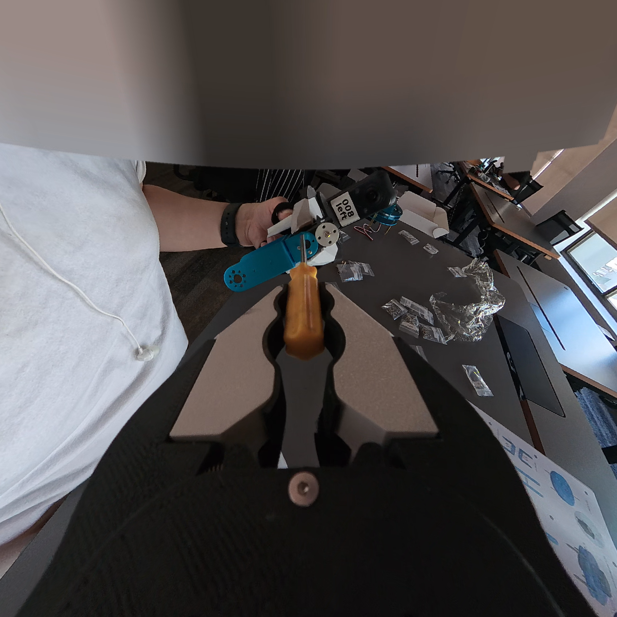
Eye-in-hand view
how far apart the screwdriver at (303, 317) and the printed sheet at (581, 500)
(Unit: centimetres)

60.2 cm

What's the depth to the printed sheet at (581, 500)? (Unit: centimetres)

40.6 cm

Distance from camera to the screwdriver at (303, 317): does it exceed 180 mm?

Nope

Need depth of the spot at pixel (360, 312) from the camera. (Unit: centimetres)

10.9 cm

